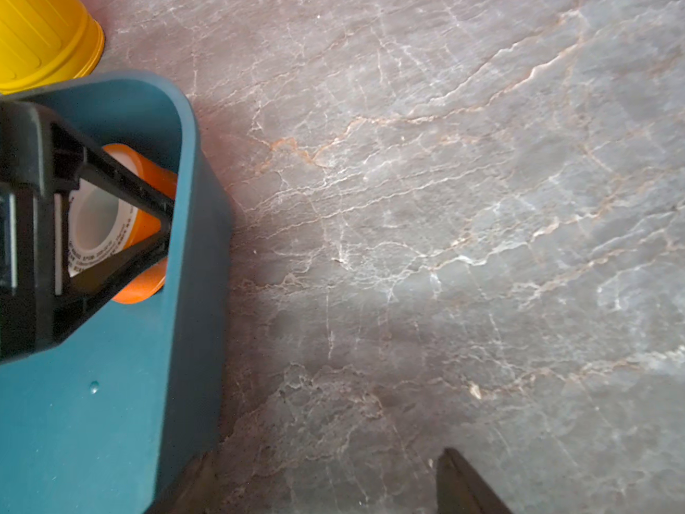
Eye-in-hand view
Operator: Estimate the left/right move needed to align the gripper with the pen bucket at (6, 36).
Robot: left: 208 millimetres
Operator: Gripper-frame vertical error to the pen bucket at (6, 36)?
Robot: up: 114 millimetres
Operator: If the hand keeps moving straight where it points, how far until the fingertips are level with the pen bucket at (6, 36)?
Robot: 205 millimetres
